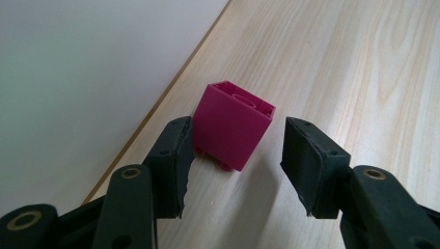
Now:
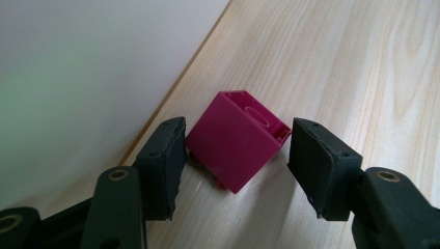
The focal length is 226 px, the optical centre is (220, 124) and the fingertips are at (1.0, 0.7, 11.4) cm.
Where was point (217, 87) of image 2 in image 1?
[219, 73]
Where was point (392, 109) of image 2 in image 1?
[376, 95]
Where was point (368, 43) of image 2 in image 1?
[357, 36]
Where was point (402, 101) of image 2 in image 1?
[385, 88]
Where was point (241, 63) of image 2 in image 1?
[241, 53]
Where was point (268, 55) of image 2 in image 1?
[265, 46]
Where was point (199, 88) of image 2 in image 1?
[203, 74]
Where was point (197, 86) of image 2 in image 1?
[201, 72]
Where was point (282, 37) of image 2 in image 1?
[279, 30]
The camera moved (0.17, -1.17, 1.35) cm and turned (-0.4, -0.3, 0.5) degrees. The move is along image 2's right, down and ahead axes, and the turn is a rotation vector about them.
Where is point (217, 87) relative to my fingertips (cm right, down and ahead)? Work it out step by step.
Same point in image 1: (219, 73)
Lens distortion: small
Without the rotation = (219, 73) rotated by (0.4, 0.3, -0.5) degrees = (220, 71)
Shift in y = 71 − 87 = -16 px
Pixels from centre = 71 − 124 = -53 px
Depth = (focal length × move down − pixels from centre × move ahead) ÷ shift = (226 × (-1.17) − (-53) × 1.35) ÷ (-16) = (-264.42 − (-71.55)) ÷ (-16) = -192.87 ÷ (-16) = 12.1 cm
Right of the camera = (x − centre x) × depth ÷ focal length = (217 − 220) × 12.1 ÷ 226 = -0.2 cm
Down from the camera = (y − centre y) × depth ÷ focal length = (87 − 124) × 12.1 ÷ 226 = -2.0 cm
Offset = (right, down, depth) − fingertips = (-0.2, -2.0, 12.1) − (1.0, 0.7, 11.4) = (-1.2, -2.7, 0.7) cm
Would closing now pinch that exact spot? no
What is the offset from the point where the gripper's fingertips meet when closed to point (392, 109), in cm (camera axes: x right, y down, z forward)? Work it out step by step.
Same point in image 1: (376, 95)
Lens distortion: small
Without the rotation = (376, 95) rotated by (0.4, 0.3, -0.5) degrees = (378, 92)
Shift in y = 92 − 109 = -17 px
Pixels from centre = 92 − 124 = -32 px
Depth = (focal length × move down − pixels from centre × move ahead) ÷ shift = (226 × (-1.17) − (-32) × 1.35) ÷ (-17) = (-264.42 − (-43.2)) ÷ (-17) = -221.22 ÷ (-17) = 13.0 cm
Right of the camera ≈ 10.1 cm
Down from the camera ≈ -0.9 cm
Offset = (right, down, depth) − fingertips = (10.1, -0.9, 13.0) − (1.0, 0.7, 11.4) = (9.1, -1.6, 1.6) cm
Would closing now pinch that exact spot? no
